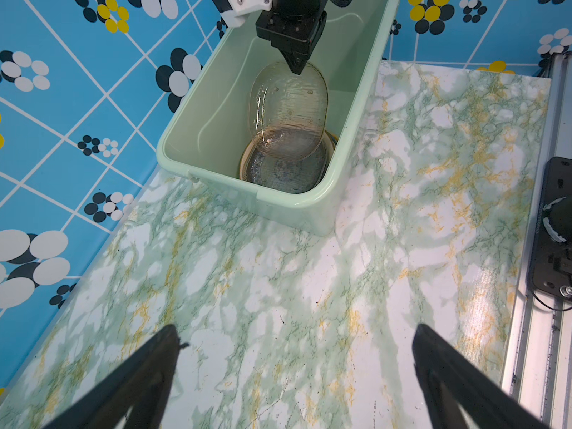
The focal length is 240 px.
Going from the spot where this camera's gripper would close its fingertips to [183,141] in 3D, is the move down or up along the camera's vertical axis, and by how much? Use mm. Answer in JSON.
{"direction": "up", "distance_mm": 147}

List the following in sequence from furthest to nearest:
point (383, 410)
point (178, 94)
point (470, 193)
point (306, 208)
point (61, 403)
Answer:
point (178, 94), point (61, 403), point (470, 193), point (383, 410), point (306, 208)

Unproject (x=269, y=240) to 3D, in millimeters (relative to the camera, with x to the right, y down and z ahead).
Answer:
(-29, 42, 445)

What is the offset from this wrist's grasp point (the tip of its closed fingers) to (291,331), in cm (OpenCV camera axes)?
(0.7, 12.3, 28.6)

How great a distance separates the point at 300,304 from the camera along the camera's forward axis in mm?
392

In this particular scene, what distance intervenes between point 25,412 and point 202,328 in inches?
13.78

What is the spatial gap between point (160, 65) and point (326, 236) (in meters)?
0.53

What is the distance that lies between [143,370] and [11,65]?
1.798 ft

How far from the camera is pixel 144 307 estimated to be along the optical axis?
1.538ft

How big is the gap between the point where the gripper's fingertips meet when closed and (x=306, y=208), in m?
0.16

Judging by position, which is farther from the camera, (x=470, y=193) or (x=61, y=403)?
(x=61, y=403)

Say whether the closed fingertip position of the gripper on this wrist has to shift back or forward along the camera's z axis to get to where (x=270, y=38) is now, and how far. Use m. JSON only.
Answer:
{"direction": "forward", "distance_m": 0.179}

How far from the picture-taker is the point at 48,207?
47.6cm

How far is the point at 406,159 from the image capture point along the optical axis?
0.42 metres

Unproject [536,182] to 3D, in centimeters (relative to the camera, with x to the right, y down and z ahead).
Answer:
(38.5, -4.6, 35.3)

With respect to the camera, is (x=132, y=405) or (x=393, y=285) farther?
(x=393, y=285)

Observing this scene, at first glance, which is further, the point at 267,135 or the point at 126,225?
the point at 126,225

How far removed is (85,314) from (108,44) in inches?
19.45

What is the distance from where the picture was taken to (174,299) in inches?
17.99

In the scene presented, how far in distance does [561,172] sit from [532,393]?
28.7 cm

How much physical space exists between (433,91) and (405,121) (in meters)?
0.09

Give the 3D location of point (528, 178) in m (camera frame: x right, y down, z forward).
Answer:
(0.379, -0.052, 0.358)

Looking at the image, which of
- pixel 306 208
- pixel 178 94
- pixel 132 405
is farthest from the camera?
pixel 178 94

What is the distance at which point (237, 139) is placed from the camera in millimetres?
449

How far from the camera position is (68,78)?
432mm

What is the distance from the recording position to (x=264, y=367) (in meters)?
0.38

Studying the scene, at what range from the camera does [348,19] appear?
385 mm
